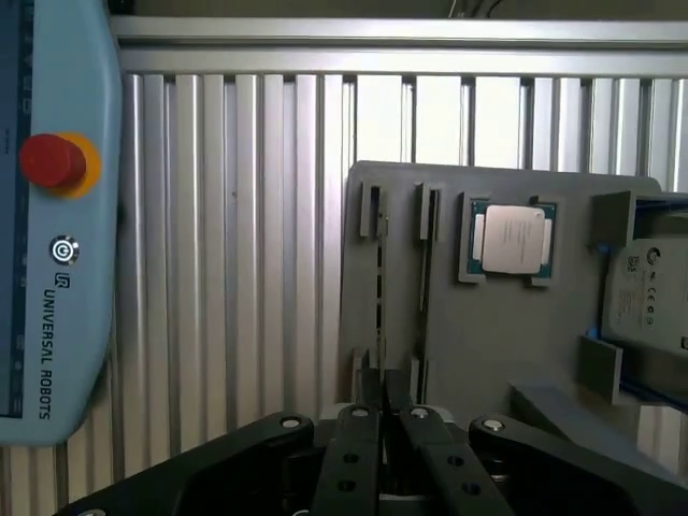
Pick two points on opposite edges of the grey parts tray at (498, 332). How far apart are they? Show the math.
True span ≈ 17.1 cm
Edge pixels: (342, 288), (598, 302)
Span in the image = √((598 - 342)² + (302 - 288)²) = 256 px
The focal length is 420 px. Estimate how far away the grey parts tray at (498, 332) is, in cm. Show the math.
Depth = focal length · true span / span in the image = 420 · 17.1 / 256 = 28.1 cm
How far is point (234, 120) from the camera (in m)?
0.287
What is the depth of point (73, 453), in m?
0.292
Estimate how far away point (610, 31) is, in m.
0.280
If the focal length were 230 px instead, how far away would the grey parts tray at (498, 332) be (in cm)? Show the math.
Depth = focal length · true span / span in the image = 230 · 17.1 / 256 = 15.4 cm
